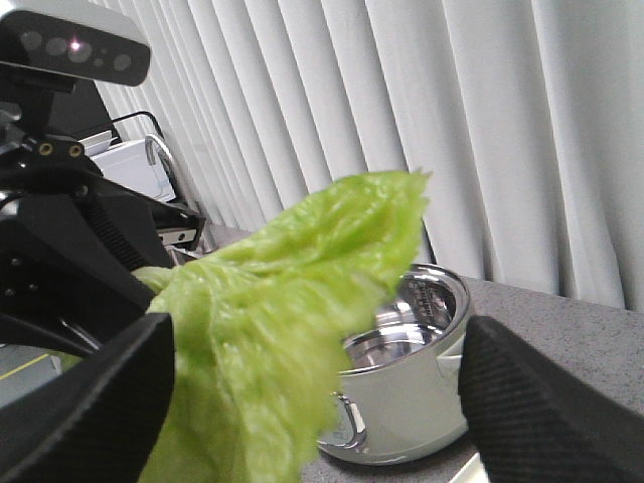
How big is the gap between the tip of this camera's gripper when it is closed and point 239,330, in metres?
0.02

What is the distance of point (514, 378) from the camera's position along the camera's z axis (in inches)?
3.66

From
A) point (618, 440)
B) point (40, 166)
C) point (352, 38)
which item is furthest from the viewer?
point (352, 38)

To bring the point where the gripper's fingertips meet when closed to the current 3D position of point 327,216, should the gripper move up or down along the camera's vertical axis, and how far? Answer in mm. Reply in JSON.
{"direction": "up", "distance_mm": 33}

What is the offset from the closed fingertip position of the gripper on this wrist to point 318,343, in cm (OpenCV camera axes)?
(-0.1, -0.4, -1.0)

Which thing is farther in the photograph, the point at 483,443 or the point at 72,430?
the point at 483,443

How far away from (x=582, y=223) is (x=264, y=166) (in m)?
0.90

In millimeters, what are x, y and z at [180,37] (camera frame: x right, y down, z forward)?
(-386, -526, 1388)

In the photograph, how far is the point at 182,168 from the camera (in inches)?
70.87

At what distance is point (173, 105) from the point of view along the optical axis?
5.317 feet

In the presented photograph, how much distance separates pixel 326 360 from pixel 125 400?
4.1 cm

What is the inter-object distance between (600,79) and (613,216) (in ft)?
0.58

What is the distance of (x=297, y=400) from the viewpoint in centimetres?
10.9

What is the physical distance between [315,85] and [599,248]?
0.61 meters

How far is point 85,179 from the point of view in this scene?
204mm

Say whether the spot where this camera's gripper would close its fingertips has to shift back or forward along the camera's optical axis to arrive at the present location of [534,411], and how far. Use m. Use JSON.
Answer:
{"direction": "back", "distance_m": 0.035}

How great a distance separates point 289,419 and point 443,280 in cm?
53.4

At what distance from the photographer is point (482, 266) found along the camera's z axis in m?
0.87

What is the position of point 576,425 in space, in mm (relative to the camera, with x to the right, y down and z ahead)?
(38, 29, 74)

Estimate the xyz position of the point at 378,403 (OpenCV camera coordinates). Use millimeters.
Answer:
(58, 175, 500)

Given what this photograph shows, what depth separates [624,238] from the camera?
0.66 metres

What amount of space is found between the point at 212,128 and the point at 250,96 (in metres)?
0.28

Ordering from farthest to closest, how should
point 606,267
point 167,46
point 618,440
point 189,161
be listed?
1. point 189,161
2. point 167,46
3. point 606,267
4. point 618,440

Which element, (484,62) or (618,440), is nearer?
(618,440)

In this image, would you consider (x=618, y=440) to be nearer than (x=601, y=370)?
Yes

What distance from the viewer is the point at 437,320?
646 millimetres

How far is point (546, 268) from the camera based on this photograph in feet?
2.48
